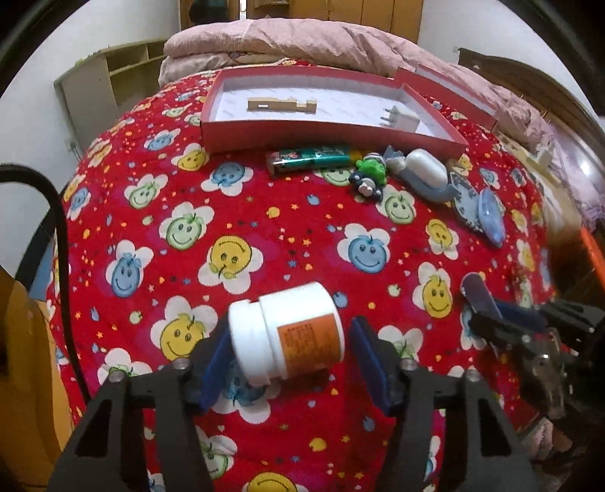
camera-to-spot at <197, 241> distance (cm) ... 14.3
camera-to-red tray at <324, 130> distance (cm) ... 16.7
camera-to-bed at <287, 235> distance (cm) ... 14.8
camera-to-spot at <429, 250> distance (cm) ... 14.9
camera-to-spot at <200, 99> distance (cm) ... 24.2
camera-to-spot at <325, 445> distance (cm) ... 9.0
